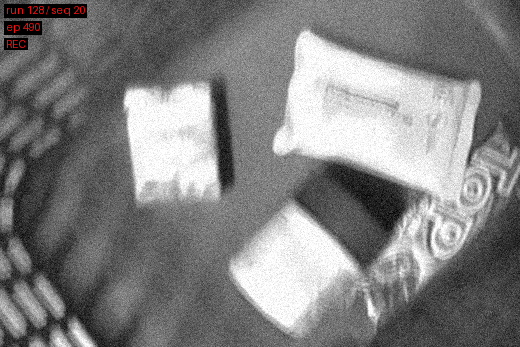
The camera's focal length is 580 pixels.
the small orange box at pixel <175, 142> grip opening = 6.8cm
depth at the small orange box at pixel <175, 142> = 36.5cm
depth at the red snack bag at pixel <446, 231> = 38.4cm
